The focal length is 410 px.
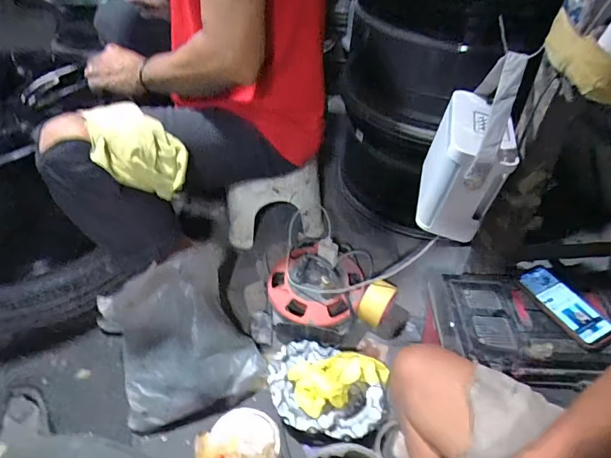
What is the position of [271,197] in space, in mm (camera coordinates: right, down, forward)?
(-76, -72, 937)

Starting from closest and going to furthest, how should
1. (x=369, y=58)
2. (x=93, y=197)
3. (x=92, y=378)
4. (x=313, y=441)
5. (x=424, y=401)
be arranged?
(x=424, y=401) → (x=93, y=197) → (x=313, y=441) → (x=92, y=378) → (x=369, y=58)

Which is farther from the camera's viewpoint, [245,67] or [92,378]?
[92,378]

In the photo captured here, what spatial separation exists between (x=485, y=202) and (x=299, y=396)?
45.1 cm

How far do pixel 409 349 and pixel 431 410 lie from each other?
0.090m

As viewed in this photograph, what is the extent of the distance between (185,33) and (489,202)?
0.573m

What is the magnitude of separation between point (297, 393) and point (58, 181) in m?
0.501

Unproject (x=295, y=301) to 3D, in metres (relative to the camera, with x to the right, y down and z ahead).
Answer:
(-0.018, 0.148, 0.839)

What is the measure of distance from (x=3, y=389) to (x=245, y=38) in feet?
2.468

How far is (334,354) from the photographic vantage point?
793 mm

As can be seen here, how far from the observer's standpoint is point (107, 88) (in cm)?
76.2

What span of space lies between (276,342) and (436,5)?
0.688m

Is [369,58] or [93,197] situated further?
[369,58]

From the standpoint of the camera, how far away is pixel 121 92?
2.538ft

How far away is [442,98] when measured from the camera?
0.799 metres

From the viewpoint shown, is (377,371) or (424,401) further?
(377,371)

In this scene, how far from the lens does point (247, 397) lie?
769mm

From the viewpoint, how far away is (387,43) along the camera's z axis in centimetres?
82.1

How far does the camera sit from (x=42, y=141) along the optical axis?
569 mm

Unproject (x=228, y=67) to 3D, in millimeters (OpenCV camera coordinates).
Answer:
(-114, -241, 622)

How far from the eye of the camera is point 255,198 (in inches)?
36.89

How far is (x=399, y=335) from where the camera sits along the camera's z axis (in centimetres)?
86.6

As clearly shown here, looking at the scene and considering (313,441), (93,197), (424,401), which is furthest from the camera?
(313,441)
